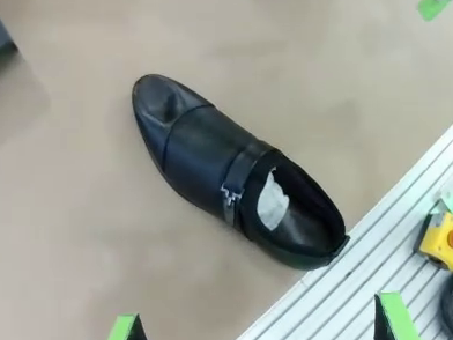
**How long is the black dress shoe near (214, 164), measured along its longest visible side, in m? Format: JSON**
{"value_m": 0.258}

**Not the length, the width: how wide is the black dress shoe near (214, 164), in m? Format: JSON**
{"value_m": 0.089}

